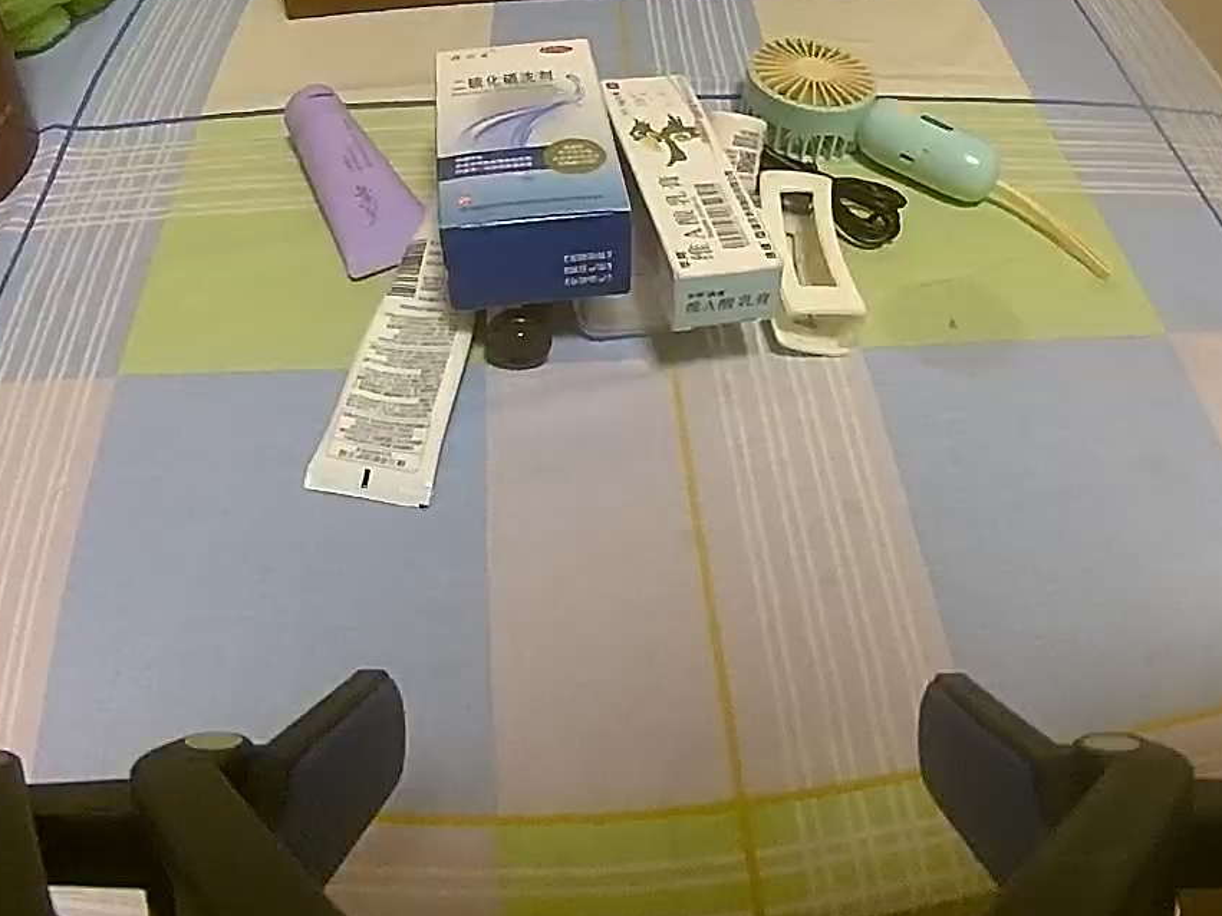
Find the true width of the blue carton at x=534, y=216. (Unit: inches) The width of the blue carton at x=534, y=216 is 2.5 inches.
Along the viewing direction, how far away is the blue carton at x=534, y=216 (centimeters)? Seen from the camera, the blue carton at x=534, y=216 lies at a depth of 35.2 centimeters.
